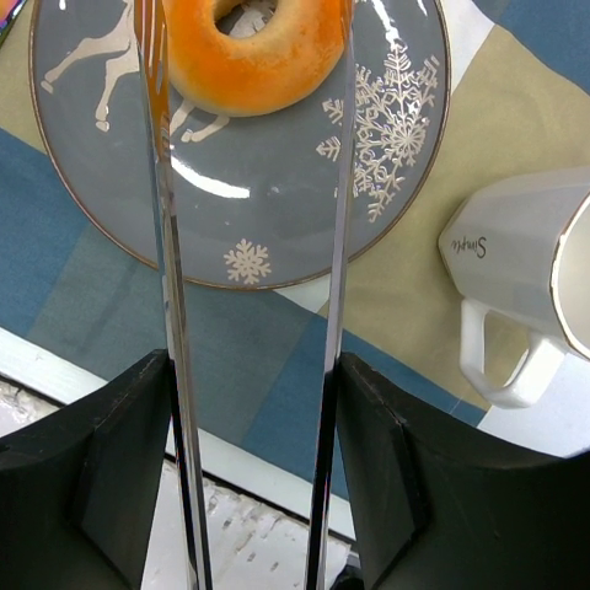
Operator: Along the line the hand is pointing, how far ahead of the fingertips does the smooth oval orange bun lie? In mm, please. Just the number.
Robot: 139
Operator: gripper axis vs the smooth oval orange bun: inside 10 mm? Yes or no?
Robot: No
